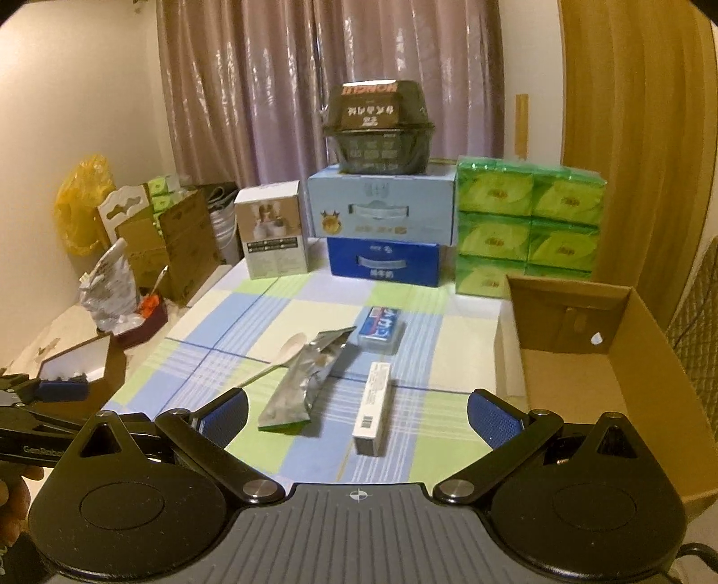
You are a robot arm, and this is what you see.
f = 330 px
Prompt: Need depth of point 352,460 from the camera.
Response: Point 352,460 sits about 35.9 centimetres away.

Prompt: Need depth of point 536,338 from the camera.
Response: Point 536,338 sits about 45.8 centimetres away.

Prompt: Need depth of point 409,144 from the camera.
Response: Point 409,144 sits about 51.7 centimetres away.

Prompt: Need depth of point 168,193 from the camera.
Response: Point 168,193 sits about 129.6 centimetres away.

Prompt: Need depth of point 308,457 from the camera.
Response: Point 308,457 sits about 36.4 centimetres away.

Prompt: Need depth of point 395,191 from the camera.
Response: Point 395,191 sits about 56.1 centimetres away.

